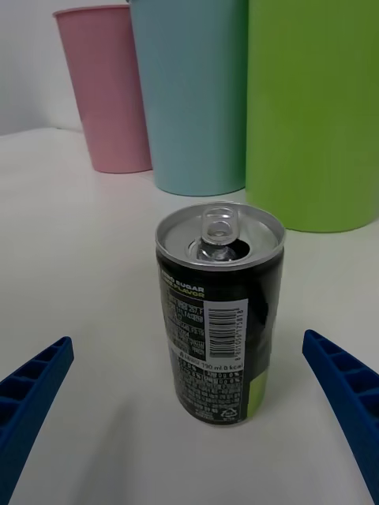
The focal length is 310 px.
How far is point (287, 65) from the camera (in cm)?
25.6
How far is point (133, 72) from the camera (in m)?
0.428
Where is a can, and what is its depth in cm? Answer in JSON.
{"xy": [220, 281], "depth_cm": 10.9}
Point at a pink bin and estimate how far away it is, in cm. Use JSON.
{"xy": [100, 53], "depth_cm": 41.6}
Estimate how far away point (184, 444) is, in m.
0.154
